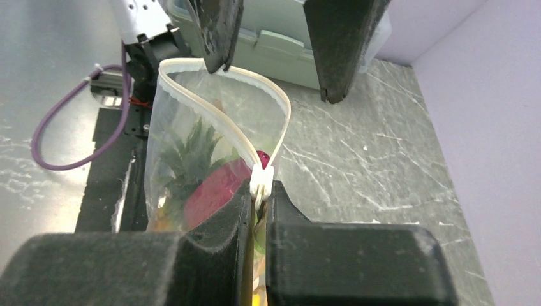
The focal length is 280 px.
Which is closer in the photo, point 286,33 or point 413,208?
point 286,33

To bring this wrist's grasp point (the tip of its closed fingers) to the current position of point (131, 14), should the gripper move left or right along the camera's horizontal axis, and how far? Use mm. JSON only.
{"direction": "left", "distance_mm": 190}

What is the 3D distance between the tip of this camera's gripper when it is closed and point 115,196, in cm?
37.2

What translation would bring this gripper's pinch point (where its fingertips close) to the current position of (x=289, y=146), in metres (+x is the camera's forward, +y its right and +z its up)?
(0.442, 0.037, 0.030)

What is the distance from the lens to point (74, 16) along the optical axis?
535mm

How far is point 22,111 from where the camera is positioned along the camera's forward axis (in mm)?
430

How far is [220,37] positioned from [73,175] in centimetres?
43.1

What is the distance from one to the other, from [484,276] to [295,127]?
1.833ft

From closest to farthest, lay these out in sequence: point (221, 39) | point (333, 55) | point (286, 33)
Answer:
point (221, 39)
point (333, 55)
point (286, 33)

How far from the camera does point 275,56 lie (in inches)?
22.41

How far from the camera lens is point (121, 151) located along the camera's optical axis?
1.503 ft

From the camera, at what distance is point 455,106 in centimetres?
75.3

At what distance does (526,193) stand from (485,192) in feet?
0.266

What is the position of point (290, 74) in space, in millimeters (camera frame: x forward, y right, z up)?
(630, 34, 175)

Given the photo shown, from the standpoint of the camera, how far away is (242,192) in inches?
4.81

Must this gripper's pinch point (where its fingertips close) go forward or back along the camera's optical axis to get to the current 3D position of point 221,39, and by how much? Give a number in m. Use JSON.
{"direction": "back", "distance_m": 0.044}

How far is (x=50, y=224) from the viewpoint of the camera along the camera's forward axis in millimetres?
383

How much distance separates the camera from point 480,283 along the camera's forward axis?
0.621m

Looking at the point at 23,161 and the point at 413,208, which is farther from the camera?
the point at 413,208

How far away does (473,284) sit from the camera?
2.006ft

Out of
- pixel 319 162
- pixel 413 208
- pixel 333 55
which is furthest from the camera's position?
pixel 413 208

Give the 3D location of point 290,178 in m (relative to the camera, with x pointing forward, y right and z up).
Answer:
(0.558, 0.030, -0.053)

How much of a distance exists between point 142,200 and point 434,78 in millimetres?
846

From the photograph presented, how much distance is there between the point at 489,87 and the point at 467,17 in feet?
0.722

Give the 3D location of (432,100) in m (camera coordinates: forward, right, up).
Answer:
(0.824, 0.472, 0.154)

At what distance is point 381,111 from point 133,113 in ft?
1.972
